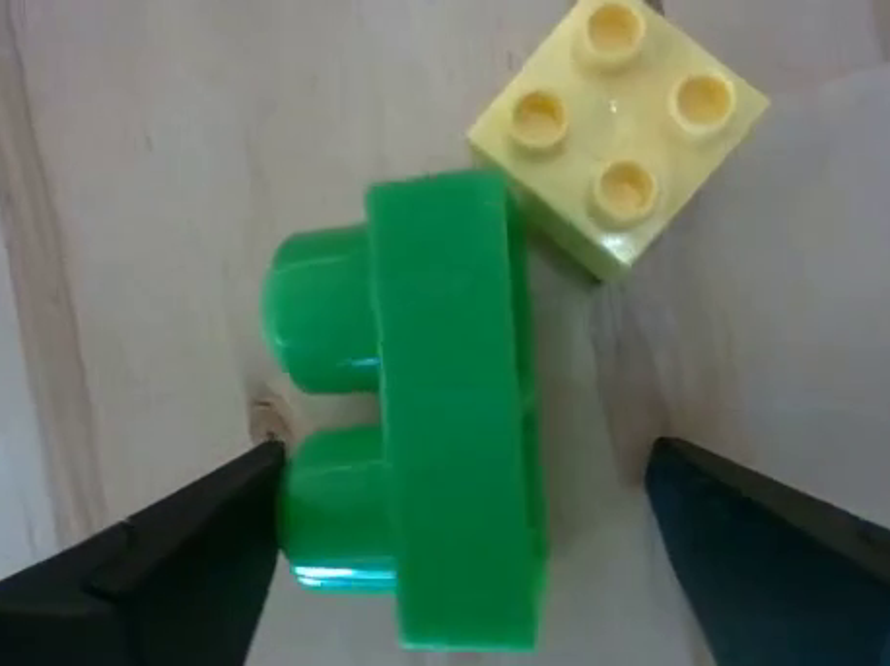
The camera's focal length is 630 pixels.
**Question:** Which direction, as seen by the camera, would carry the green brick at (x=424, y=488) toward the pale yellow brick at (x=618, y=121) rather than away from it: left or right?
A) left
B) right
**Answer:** B

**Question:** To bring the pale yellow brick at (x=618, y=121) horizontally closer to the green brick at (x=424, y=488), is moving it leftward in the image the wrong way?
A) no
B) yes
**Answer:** A

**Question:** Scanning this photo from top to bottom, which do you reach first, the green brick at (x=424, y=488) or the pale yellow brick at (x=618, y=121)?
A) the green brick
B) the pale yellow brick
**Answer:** B

